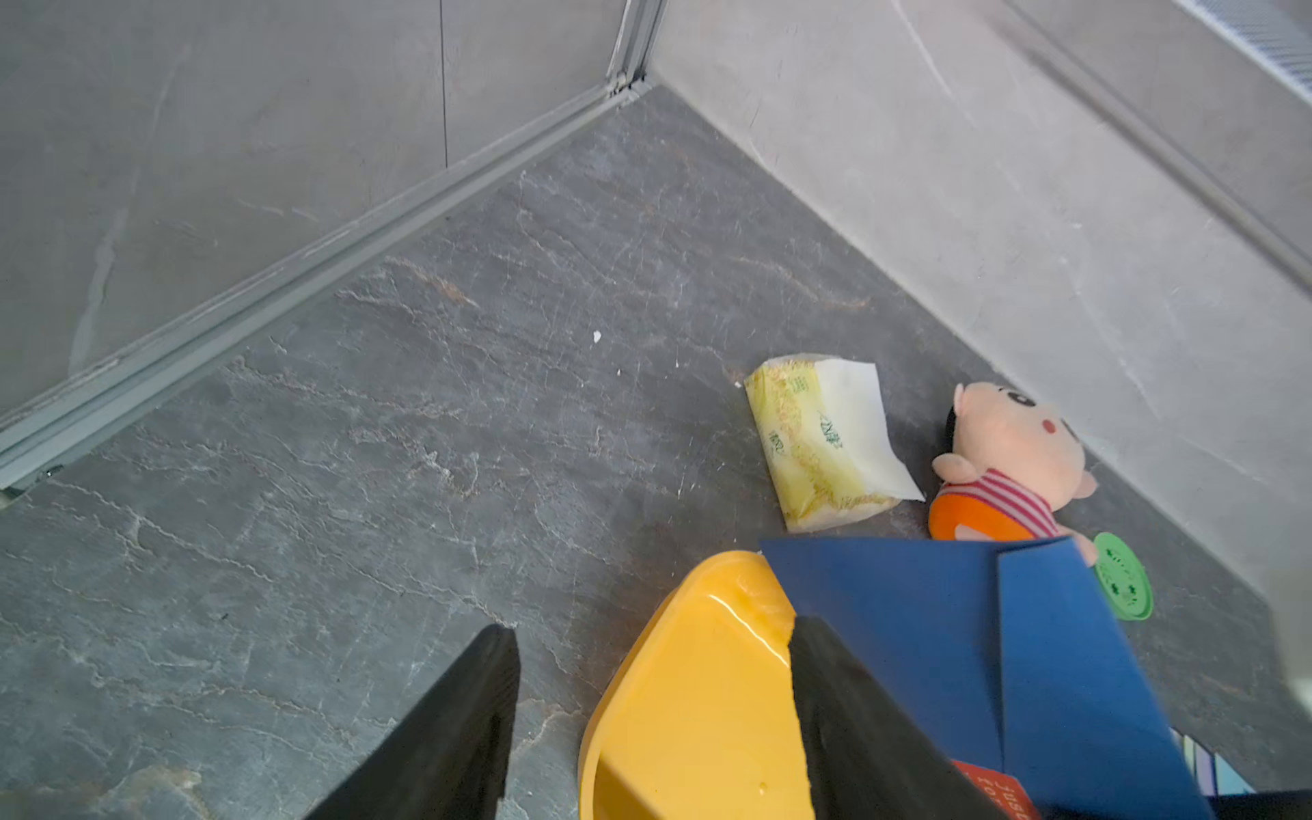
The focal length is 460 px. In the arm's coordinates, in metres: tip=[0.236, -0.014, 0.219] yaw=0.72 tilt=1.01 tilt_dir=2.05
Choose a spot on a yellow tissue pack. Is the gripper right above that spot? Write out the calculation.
Yellow tissue pack: pixel (824, 444)
Going straight down, the gripper lands at: (525, 655)
Offset right in the picture ≈ 0.200 m
Offset up in the picture ≈ 0.134 m
Picture right, in the arm's axes = (cos(yaw), sin(yaw)) = (cos(0.72), sin(0.72)) = (0.752, 0.659)
Picture up, in the arm's axes = (-sin(yaw), cos(yaw)) = (-0.659, 0.752)
Move = offset right × picture right + offset up × picture up = 0.200 × (0.752, 0.659) + 0.134 × (-0.659, 0.752) = (0.062, 0.233) m
Target = tip + move = (0.236, -0.014) + (0.062, 0.233) = (0.298, 0.219) m
Distance to move = √(0.062² + 0.233²) = 0.241 m
Lined up (within 0.02 m)? 0.241 ≥ 0.02, so no
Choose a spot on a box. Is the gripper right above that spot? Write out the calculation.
Box: pixel (696, 708)
Going straight down, the gripper lands at: (525, 655)
Offset right in the picture ≈ 0.109 m
Offset up in the picture ≈ -0.028 m
Picture right, in the arm's axes = (cos(yaw), sin(yaw)) = (cos(0.72), sin(0.72)) = (0.752, 0.659)
Picture up, in the arm's axes = (-sin(yaw), cos(yaw)) = (-0.659, 0.752)
Move = offset right × picture right + offset up × picture up = 0.109 × (0.752, 0.659) + (-0.028) × (-0.659, 0.752) = (0.100, 0.051) m
Target = tip + move = (0.236, -0.014) + (0.100, 0.051) = (0.336, 0.037) m
Distance to move = √(0.100² + 0.051²) = 0.112 m
Lined up (within 0.02 m)? 0.112 ≥ 0.02, so no
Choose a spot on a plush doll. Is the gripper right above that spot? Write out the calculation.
Plush doll: pixel (1007, 454)
Going straight down, the gripper lands at: (525, 655)
Offset right in the picture ≈ 0.370 m
Offset up in the picture ≈ 0.140 m
Picture right, in the arm's axes = (cos(yaw), sin(yaw)) = (cos(0.72), sin(0.72)) = (0.752, 0.659)
Picture up, in the arm's axes = (-sin(yaw), cos(yaw)) = (-0.659, 0.752)
Move = offset right × picture right + offset up × picture up = 0.370 × (0.752, 0.659) + 0.140 × (-0.659, 0.752) = (0.186, 0.349) m
Target = tip + move = (0.236, -0.014) + (0.186, 0.349) = (0.422, 0.335) m
Distance to move = √(0.186² + 0.349²) = 0.395 m
Lined up (within 0.02 m)? 0.395 ≥ 0.02, so no
